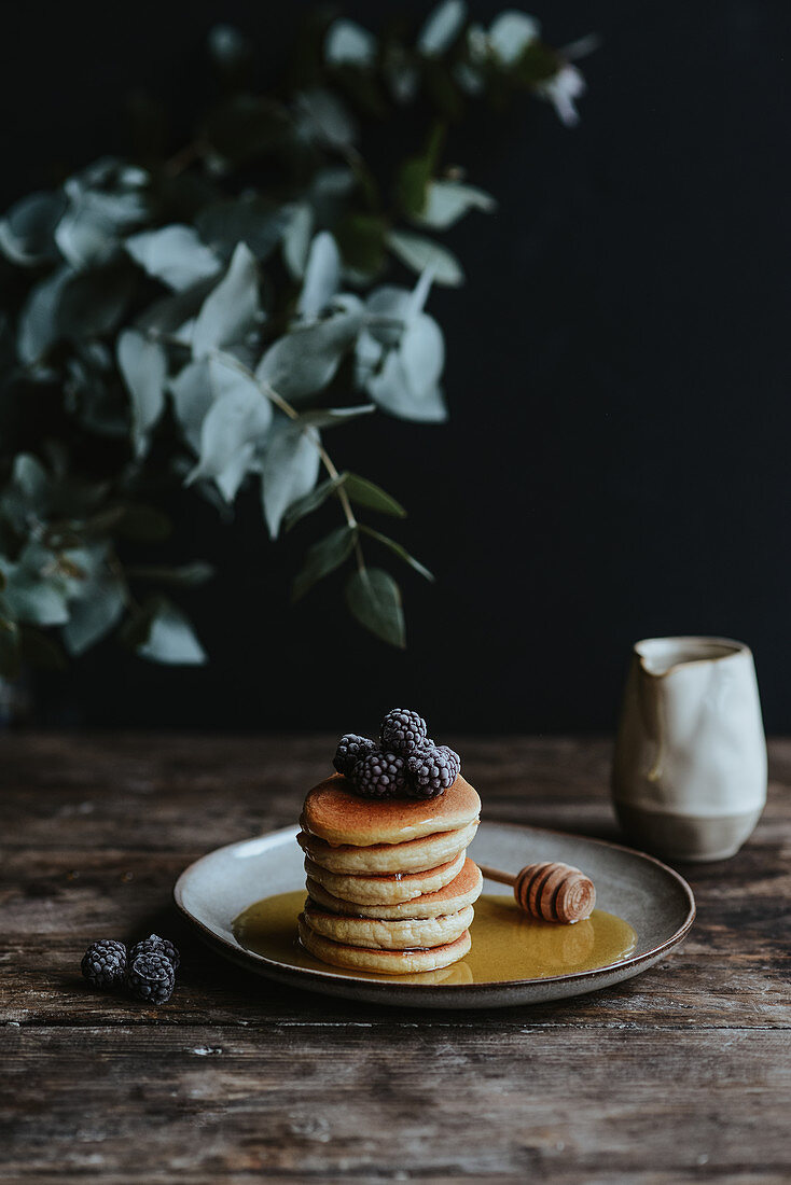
Input: would the cream jug located at (689, 749) be more than 200 millimeters across
Reply YES or NO.
Output: NO
Input: As seen in the photo, which lies farther from the camera: the cream jug located at (689, 749) or the top pancake located at (383, 814)?
Output: The cream jug
Input: Please determine how far apart the top pancake located at (383, 814) and the honey dipper located at (550, 890) are.
Output: About 97 millimeters
Input: Decide: the top pancake located at (383, 814) or the cream jug located at (689, 749), larger in actual size.
Output: The cream jug
